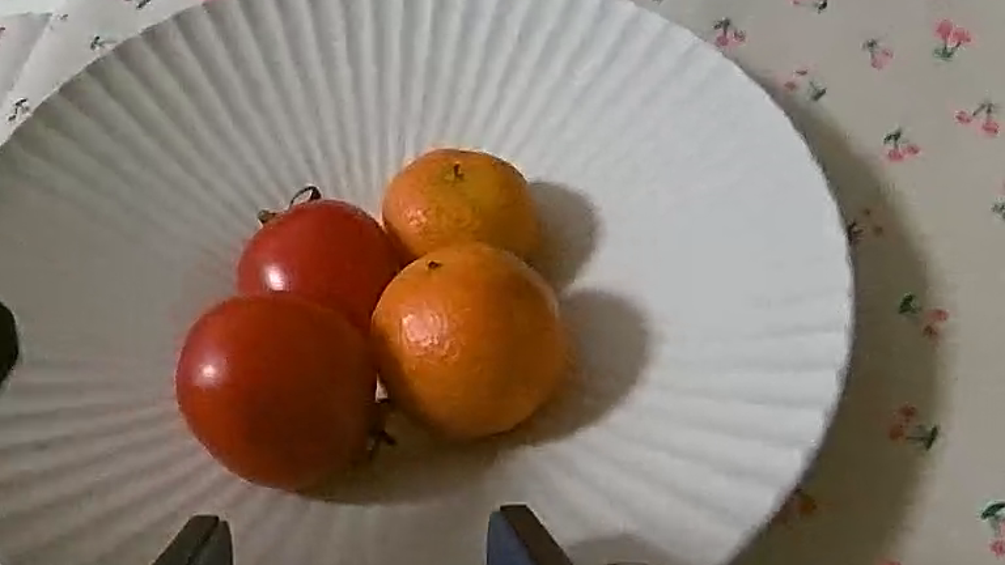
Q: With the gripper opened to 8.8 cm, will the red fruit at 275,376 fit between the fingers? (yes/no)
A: yes
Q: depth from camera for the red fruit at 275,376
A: 18.8 cm
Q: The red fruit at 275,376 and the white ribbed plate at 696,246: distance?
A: 10.2 cm
